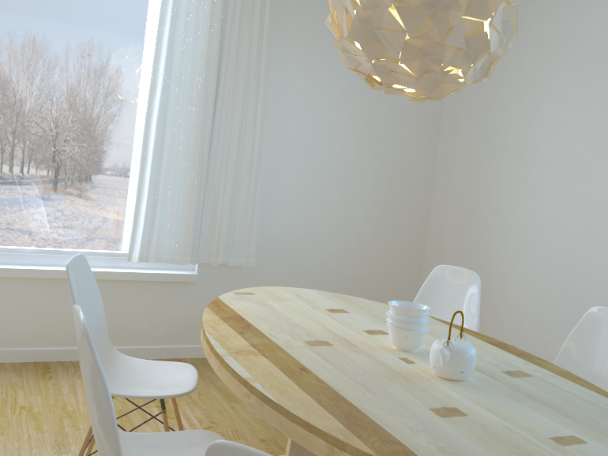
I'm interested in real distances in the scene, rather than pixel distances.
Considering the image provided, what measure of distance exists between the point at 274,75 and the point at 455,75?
2542 millimetres

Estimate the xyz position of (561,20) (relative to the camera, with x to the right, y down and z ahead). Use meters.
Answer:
(1.52, -1.22, 3.99)

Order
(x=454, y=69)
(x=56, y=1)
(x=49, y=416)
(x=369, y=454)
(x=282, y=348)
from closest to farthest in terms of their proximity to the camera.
1. (x=369, y=454)
2. (x=454, y=69)
3. (x=282, y=348)
4. (x=49, y=416)
5. (x=56, y=1)

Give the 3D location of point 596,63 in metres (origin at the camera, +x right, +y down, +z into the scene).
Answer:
(1.62, -0.91, 3.74)

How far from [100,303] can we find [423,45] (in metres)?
1.62

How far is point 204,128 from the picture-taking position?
4254 mm

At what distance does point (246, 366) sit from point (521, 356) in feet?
3.51

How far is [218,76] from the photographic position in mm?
4294

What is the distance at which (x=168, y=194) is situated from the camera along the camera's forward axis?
4.22 metres

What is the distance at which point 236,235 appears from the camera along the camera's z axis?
4449 millimetres

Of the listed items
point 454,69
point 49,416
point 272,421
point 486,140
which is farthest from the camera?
point 486,140

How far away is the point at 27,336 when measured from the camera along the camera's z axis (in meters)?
4.12

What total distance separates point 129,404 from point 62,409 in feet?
1.04

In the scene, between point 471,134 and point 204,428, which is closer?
point 204,428

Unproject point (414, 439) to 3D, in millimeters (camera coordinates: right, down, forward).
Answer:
(264, 504, 1693)

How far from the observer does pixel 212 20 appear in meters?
4.21

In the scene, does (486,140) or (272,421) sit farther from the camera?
(486,140)

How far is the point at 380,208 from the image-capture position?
4948 mm

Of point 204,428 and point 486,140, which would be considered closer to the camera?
point 204,428

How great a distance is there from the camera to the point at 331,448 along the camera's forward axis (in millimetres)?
1674

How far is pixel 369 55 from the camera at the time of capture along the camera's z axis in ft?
6.91

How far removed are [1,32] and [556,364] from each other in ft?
11.0

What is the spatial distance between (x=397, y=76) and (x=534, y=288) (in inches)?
94.0
